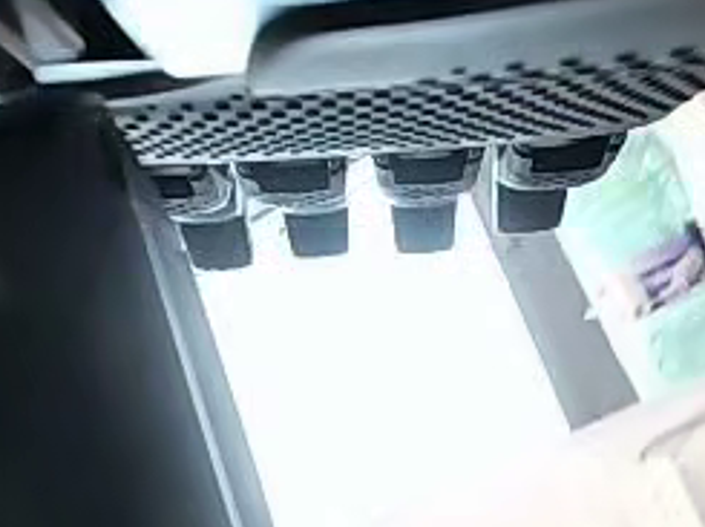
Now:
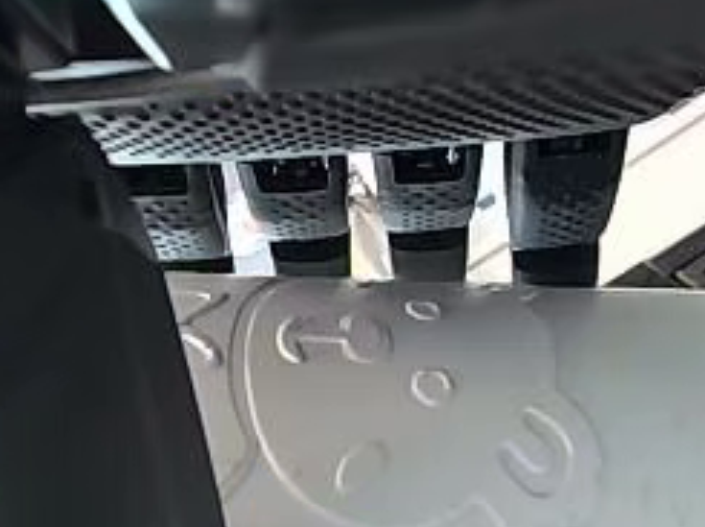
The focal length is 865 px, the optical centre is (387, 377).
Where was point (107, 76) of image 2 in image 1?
on the gripper
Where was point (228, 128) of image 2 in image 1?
on the gripper
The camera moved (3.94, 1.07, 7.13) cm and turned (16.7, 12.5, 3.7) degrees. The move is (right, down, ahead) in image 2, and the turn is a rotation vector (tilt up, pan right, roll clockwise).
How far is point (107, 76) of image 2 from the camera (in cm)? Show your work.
In image 1: it moves with the camera, so can't triangulate
Depth by eye ≈ 6.0 cm
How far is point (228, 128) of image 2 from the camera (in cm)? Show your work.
In image 1: it moves with the camera, so can't triangulate
Depth by eye ≈ 7.5 cm
